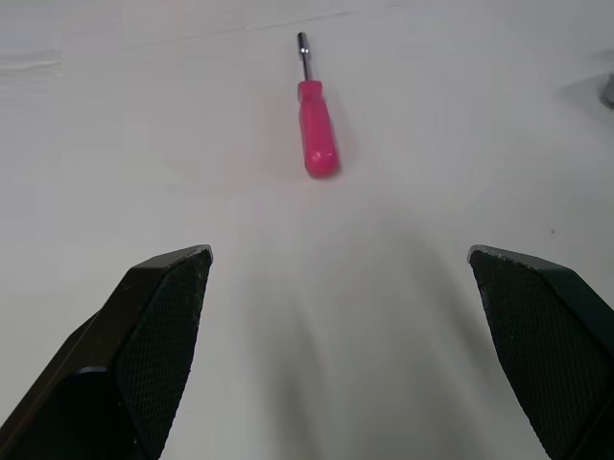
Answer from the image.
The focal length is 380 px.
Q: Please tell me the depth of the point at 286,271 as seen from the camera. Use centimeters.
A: ~18.2 cm
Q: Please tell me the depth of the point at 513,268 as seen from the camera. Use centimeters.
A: ~8.1 cm
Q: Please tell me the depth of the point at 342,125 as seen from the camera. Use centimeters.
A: ~25.3 cm
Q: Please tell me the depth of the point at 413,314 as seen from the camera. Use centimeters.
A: ~16.8 cm
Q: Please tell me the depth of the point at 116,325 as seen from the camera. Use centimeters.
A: ~6.0 cm
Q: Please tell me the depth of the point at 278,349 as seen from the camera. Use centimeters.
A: ~16.0 cm
